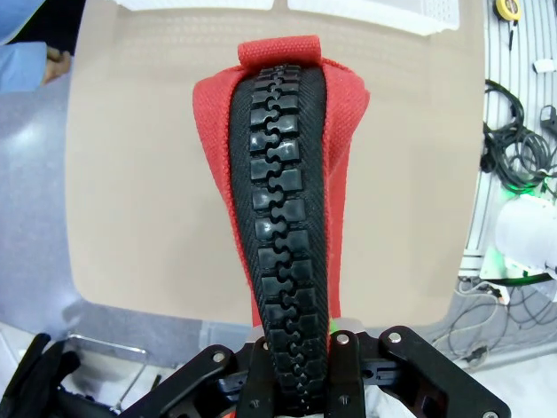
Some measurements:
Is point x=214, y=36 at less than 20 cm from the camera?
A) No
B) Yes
A

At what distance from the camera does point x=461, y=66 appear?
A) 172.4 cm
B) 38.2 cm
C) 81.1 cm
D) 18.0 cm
B

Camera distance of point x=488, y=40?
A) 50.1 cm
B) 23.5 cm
A

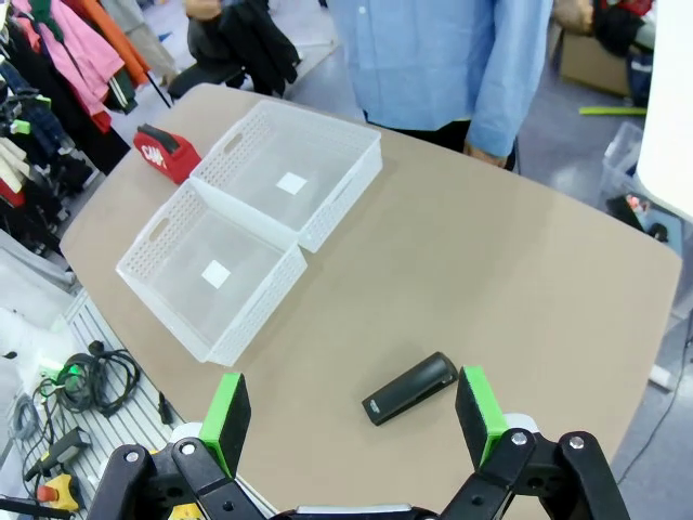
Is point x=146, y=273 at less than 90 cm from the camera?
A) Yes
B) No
A

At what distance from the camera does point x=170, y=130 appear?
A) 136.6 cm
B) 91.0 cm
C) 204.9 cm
B

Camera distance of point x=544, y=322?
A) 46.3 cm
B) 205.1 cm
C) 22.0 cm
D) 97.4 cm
A

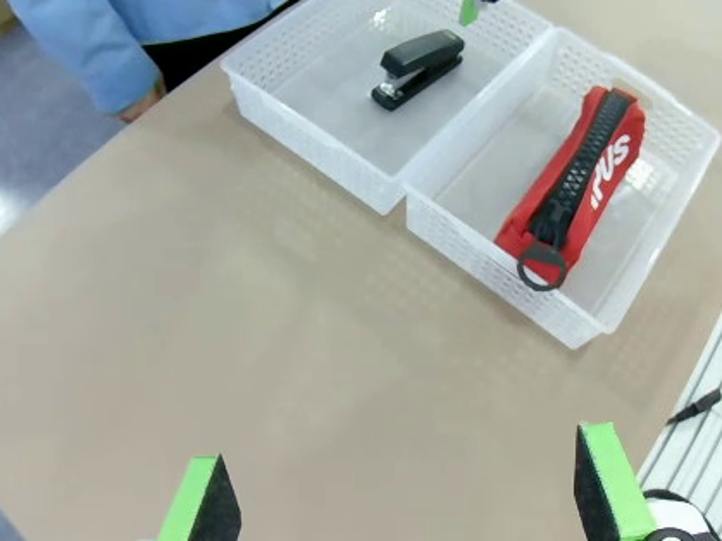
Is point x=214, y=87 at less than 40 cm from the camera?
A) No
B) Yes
A

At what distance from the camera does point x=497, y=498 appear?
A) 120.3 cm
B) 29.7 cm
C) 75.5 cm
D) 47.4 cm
D

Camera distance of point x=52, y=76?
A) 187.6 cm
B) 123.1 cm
A

